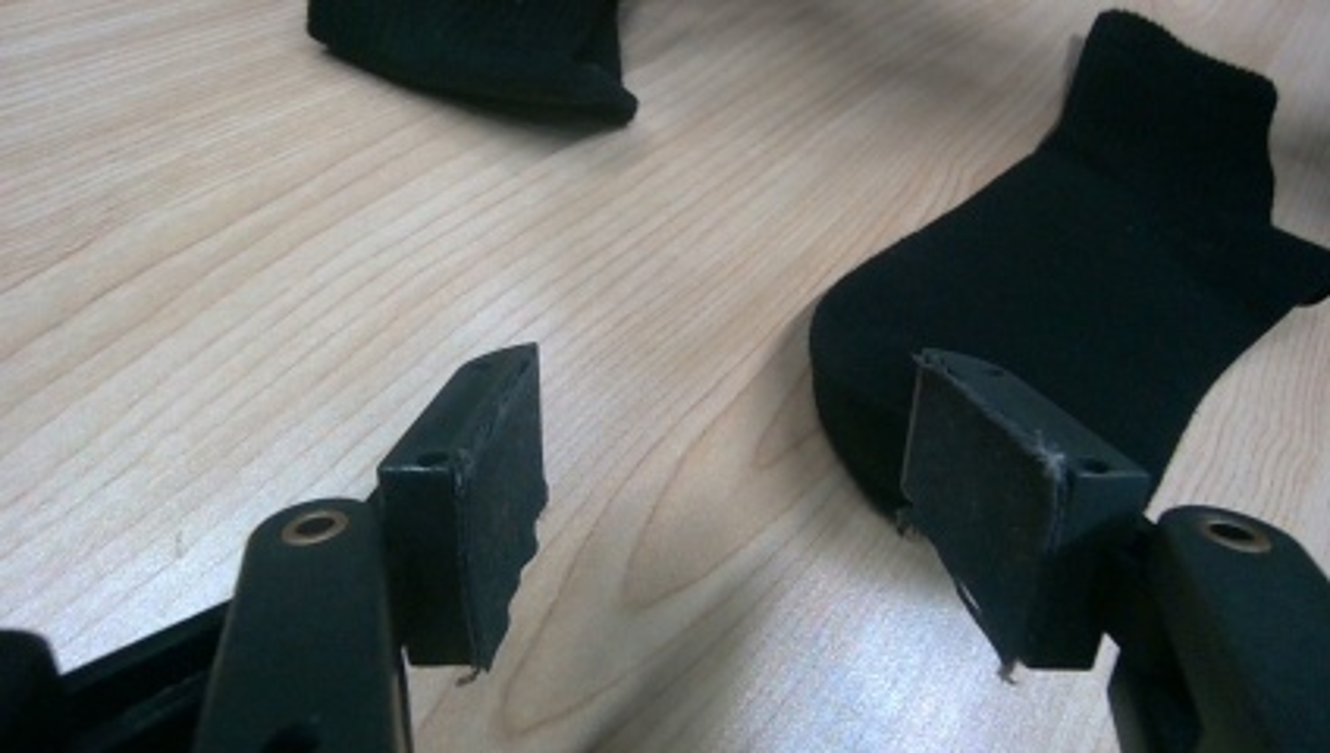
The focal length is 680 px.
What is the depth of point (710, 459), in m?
0.14
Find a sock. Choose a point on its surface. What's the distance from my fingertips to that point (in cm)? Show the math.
Where the fingertips would meet: at (723, 422), depth ≈ 11.4 cm
Sock: at (1105, 274), depth ≈ 19.1 cm
Ahead = object depth - fingertip depth = 19.1 - 11.4 = 7.7 cm
Right of the fingertips ≈ 11.5 cm
Down from the fingertips ≈ -3.6 cm
Distance = sqrt(ahead^2 + right^2 + down^2) = sqrt(7.7^2 + 11.5^2 + (-3.6)^2) = 14.3 cm
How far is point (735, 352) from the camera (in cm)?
15.7
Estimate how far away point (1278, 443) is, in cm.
17.1
